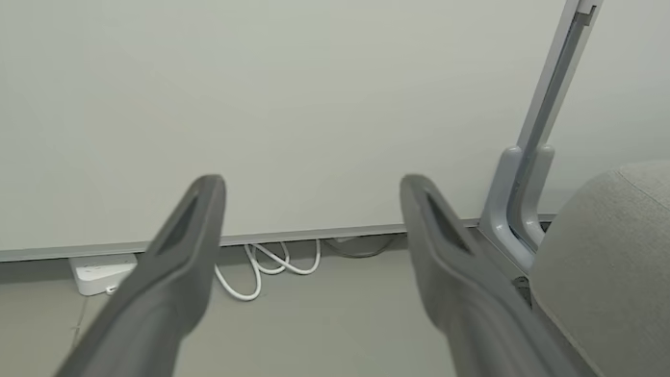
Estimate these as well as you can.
(1) What distance separates the spot at x=222, y=341 from the camera?
Solution: 70.9 cm.
(2) Work out how far the spot at x=239, y=374 is from the camera's viewpoint.
Solution: 66.9 cm.
(3) Range to the spot at x=40, y=122?
Solution: 60.5 cm.
